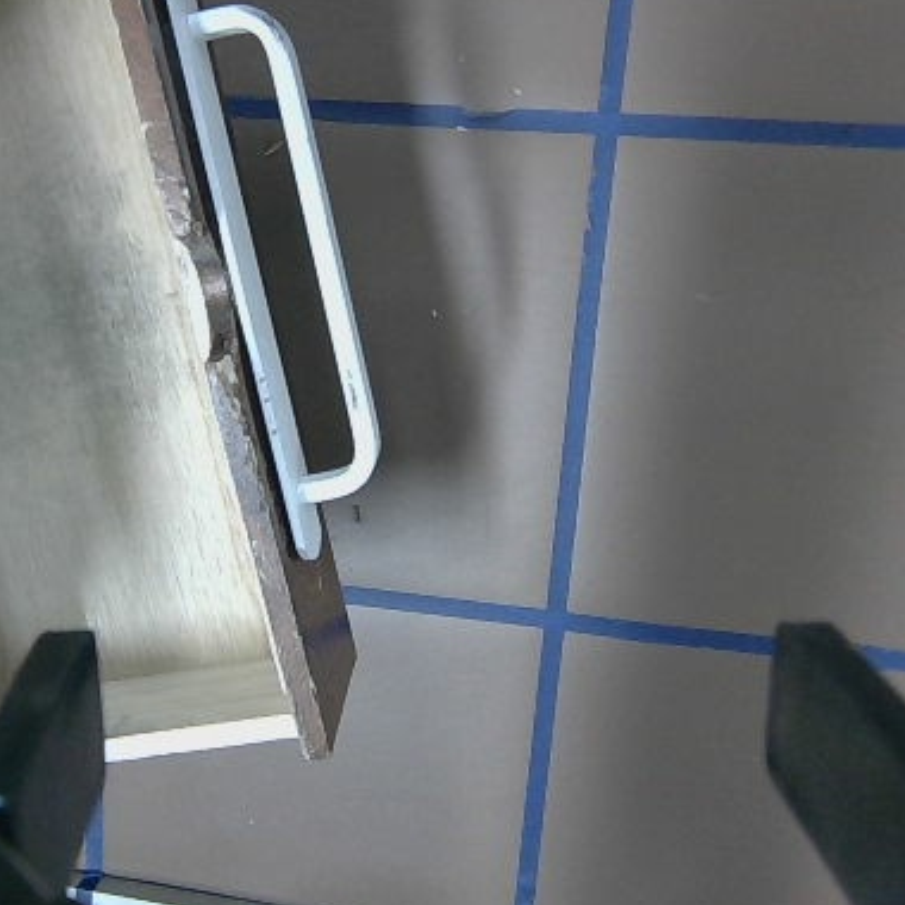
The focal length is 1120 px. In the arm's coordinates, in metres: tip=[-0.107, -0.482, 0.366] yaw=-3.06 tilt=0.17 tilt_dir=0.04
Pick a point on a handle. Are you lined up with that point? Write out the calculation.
Handle: pixel (198, 27)
Spot straight below the gripper: (533, 308)
Gap right in the picture ≈ -0.100 m
Gap up in the picture ≈ 0.111 m
Picture right, in the arm's axes = (cos(yaw), sin(yaw)) = (cos(-3.06), sin(-3.06)) = (-0.997, -0.082)
Picture up, in the arm's axes = (-sin(yaw), cos(yaw)) = (0.082, -0.997)
Move = gap right × picture right + gap up × picture up = -0.100 × (-0.997, -0.082) + 0.111 × (0.082, -0.997) = (0.109, -0.102) m
New position = tip + move = (-0.107, -0.482) + (0.109, -0.102) = (0.002, -0.584) m
Distance to move = √(0.109² + (-0.102)²) = 0.149 m
Lined up (within 0.02 m)? 0.149 ≥ 0.02, so no
